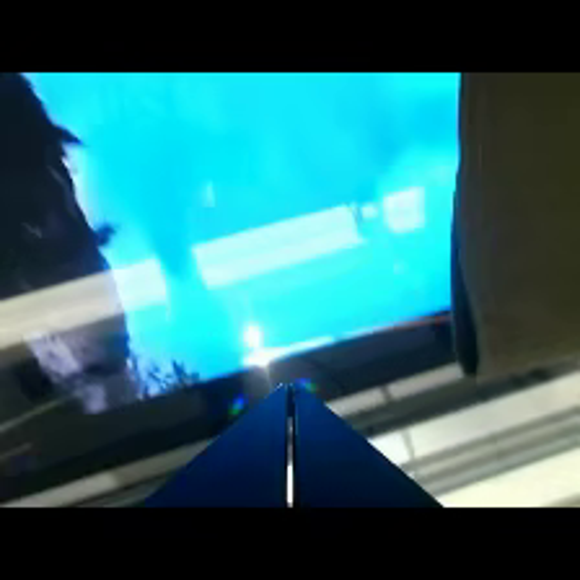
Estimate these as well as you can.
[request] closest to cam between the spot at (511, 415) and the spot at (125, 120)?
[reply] The spot at (125, 120)
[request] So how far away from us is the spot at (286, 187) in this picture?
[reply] 275 mm
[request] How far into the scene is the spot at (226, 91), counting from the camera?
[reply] 253 mm
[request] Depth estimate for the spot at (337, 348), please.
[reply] 320 mm
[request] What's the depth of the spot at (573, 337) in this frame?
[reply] 308 mm
